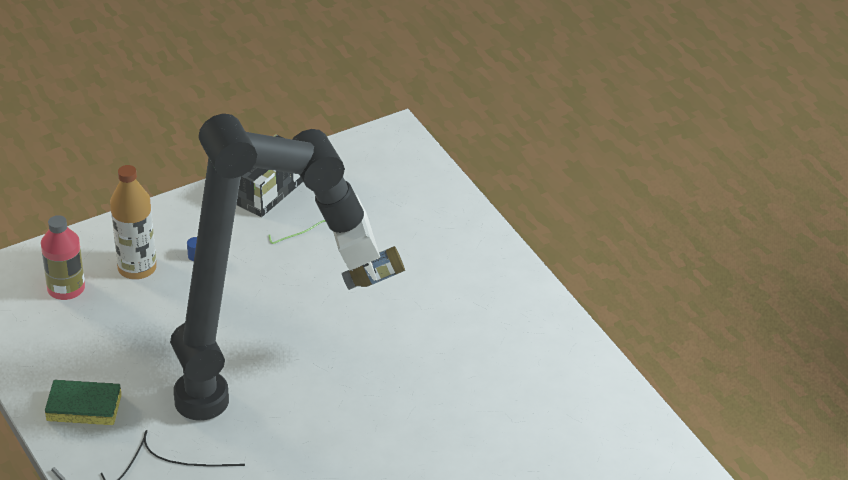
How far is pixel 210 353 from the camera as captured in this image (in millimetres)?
3844

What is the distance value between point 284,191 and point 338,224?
52.6 centimetres

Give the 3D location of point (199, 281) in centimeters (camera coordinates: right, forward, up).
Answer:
(-34.1, 376.8, -6.3)

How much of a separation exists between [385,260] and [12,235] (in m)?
1.86

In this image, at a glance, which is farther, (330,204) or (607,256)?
(607,256)

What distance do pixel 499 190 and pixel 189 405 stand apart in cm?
187.6

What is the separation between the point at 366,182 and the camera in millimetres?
4363

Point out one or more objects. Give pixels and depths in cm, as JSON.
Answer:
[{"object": "sponge", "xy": [83, 402], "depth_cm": 392.2}]

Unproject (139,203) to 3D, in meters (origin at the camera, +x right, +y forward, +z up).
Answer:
(-0.468, 4.078, 0.060)

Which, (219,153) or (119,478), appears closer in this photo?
(219,153)

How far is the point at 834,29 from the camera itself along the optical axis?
6118 mm

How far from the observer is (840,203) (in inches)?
221.52

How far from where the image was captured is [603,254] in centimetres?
549.8

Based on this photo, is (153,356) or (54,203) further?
(54,203)

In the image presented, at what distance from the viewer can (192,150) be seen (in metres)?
5.77

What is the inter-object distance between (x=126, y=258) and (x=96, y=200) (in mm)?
1518

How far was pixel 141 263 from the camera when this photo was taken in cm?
415.4

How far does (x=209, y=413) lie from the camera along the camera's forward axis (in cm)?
391.5
